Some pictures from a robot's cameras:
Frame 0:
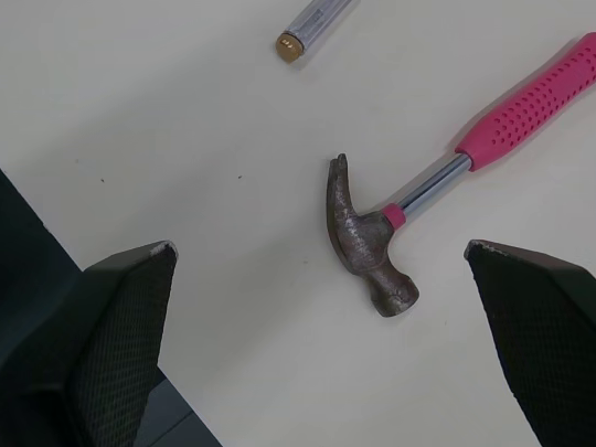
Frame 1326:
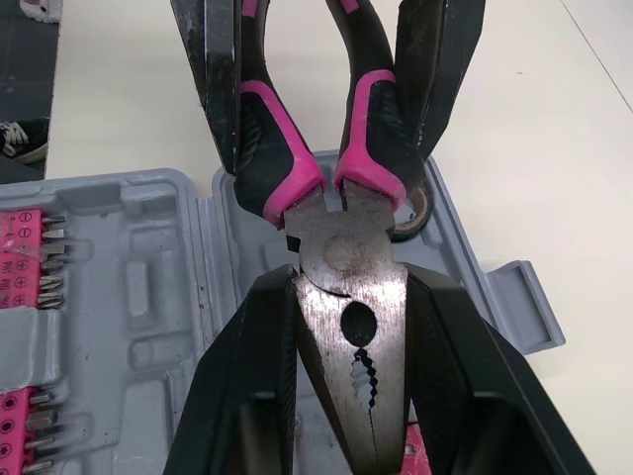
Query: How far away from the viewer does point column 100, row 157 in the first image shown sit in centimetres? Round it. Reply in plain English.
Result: 18 cm.
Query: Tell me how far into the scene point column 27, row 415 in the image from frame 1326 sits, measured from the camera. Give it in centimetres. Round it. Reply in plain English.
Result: The camera is 14 cm from point column 27, row 415 in the image from frame 1326.
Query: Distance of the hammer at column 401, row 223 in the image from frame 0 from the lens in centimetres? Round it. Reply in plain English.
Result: Looks like 20 cm.
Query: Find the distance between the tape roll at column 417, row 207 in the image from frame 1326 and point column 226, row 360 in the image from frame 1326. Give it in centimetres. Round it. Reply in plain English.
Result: My estimate is 17 cm.
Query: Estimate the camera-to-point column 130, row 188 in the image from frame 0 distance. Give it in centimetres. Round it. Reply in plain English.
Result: I'd say 19 cm.
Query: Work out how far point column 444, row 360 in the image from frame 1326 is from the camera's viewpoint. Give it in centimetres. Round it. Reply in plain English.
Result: The camera is 6 cm from point column 444, row 360 in the image from frame 1326.
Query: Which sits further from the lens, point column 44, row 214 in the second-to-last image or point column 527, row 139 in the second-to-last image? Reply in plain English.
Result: Point column 527, row 139 in the second-to-last image lies farther out.
